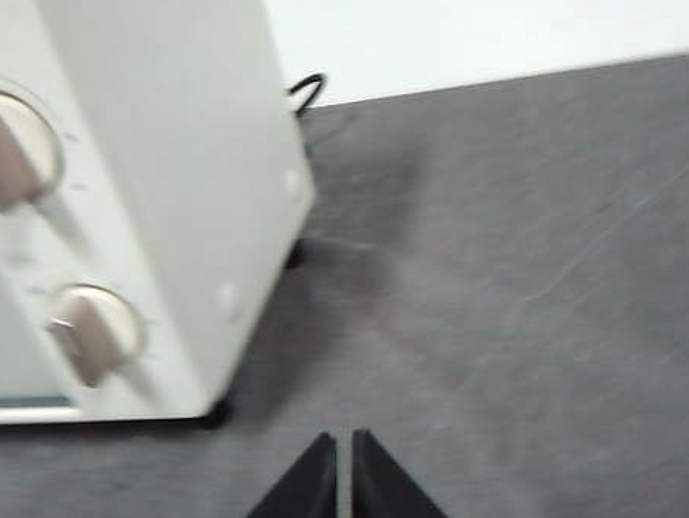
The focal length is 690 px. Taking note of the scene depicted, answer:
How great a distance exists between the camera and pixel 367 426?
301mm

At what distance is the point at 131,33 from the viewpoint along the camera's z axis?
0.25 metres

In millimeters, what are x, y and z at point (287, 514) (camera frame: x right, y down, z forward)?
(-7, 33, 89)

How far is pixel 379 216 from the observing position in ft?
1.56

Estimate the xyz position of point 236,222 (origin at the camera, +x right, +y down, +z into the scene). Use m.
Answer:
(-0.050, -0.017, 0.325)

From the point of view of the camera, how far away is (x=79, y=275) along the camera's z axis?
25.6 cm

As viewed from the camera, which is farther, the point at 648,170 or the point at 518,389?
the point at 648,170

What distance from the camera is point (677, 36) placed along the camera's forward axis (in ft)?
2.08

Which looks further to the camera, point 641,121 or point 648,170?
point 641,121

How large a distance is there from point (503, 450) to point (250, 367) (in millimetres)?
139

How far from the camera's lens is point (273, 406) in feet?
1.06

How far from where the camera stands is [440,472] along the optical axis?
0.27m

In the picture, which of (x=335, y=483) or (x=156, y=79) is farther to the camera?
(x=156, y=79)

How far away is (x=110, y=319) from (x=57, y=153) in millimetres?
67

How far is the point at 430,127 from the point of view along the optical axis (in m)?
0.60

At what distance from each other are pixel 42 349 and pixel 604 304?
0.26 m

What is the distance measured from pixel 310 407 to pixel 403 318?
0.08 metres
